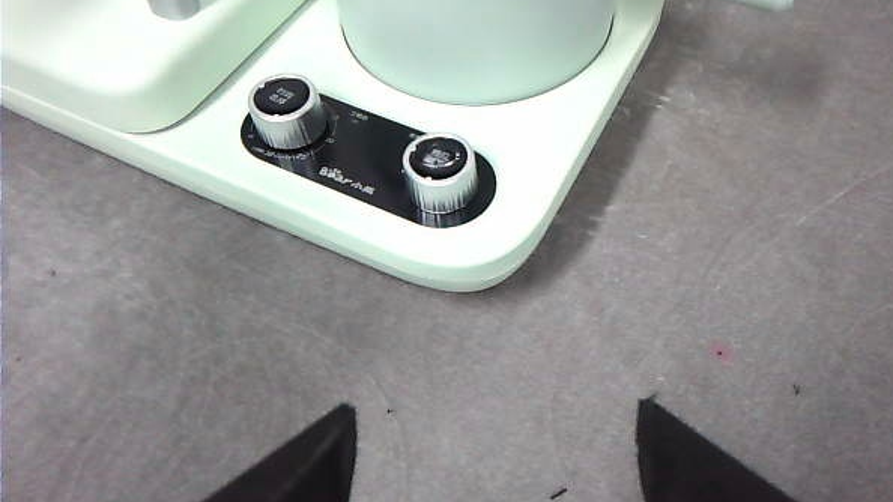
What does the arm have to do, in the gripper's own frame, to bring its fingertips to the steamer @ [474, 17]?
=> left by 0.9 centimetres, up by 6.5 centimetres and forward by 22.0 centimetres
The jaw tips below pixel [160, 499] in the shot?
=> no
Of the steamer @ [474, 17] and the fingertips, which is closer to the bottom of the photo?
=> the fingertips
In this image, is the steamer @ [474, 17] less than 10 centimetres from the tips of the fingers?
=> no
